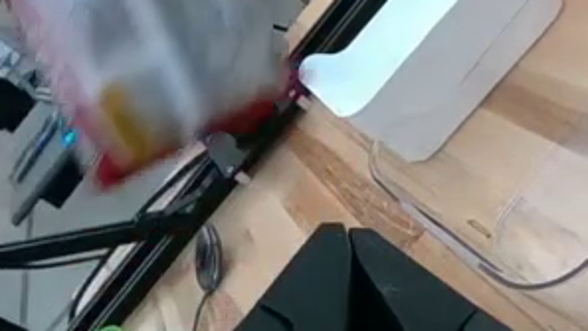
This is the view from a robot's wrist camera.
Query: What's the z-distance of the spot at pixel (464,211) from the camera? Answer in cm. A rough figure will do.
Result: 46 centimetres
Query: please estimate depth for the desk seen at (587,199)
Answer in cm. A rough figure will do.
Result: 39 centimetres
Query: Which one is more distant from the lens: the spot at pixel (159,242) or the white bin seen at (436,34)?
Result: the spot at pixel (159,242)
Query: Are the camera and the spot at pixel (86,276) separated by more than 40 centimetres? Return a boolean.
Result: true
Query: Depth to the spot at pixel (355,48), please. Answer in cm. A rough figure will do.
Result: 62 centimetres
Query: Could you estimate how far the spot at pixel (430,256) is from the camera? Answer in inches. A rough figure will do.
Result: 18 inches
